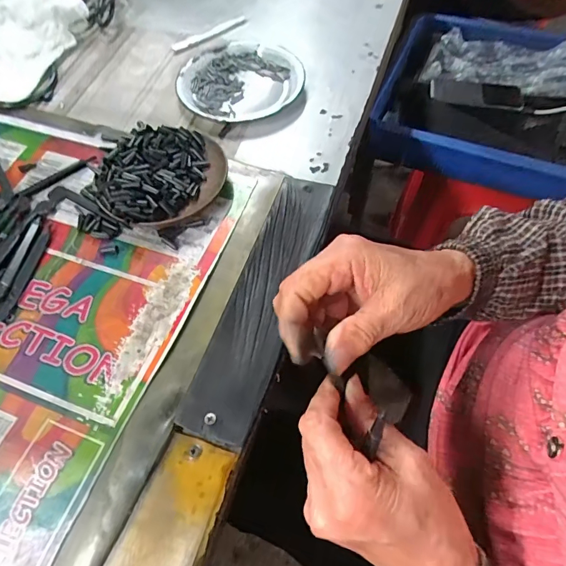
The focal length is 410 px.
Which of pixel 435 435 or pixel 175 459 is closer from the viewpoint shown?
pixel 175 459

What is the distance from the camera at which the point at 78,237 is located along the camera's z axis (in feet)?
1.179

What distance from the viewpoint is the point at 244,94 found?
1.492ft

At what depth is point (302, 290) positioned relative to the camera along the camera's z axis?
0.234 metres

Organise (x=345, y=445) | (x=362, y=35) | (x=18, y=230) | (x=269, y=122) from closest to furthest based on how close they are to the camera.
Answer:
(x=345, y=445) → (x=18, y=230) → (x=269, y=122) → (x=362, y=35)

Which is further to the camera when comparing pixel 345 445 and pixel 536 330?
pixel 536 330

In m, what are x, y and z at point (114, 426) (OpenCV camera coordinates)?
(-0.112, 0.095, 0.273)

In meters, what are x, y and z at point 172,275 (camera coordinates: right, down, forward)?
(-0.089, -0.006, 0.335)

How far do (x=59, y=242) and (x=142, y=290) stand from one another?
9.7 cm

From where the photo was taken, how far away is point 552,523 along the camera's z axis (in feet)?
0.748

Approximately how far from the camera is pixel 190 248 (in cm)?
34.7

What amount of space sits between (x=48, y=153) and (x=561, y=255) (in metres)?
0.469

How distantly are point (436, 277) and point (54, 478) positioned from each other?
10.53 inches

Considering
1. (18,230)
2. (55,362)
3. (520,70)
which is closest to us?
(55,362)

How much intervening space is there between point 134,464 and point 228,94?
38.2 centimetres

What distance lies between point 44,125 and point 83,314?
25.1cm

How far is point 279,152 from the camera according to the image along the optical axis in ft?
1.320

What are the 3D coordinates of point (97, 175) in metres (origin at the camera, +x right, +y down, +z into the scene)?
(-0.166, -0.097, 0.371)

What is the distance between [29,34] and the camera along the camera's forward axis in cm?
50.2

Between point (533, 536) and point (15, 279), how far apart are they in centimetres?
39.9

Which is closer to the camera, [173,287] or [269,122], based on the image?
[173,287]

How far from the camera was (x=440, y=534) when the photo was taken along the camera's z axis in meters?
0.202

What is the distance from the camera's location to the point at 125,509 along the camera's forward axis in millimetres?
247
